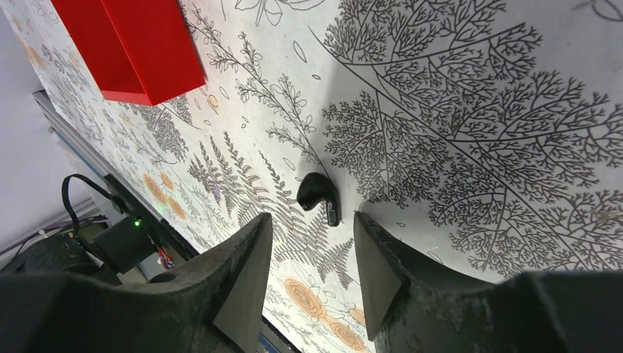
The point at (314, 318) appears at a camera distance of 0.25 m.
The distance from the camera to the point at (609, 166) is 0.08 m.
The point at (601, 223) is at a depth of 0.09 m.
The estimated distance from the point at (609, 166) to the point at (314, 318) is 0.22 m.
